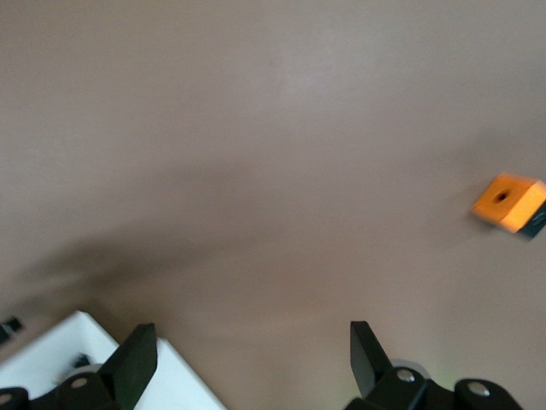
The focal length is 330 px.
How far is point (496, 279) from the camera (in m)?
0.607
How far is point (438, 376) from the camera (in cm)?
65.4
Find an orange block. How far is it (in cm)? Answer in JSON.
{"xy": [513, 200], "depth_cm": 50.2}
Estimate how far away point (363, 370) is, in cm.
13.0
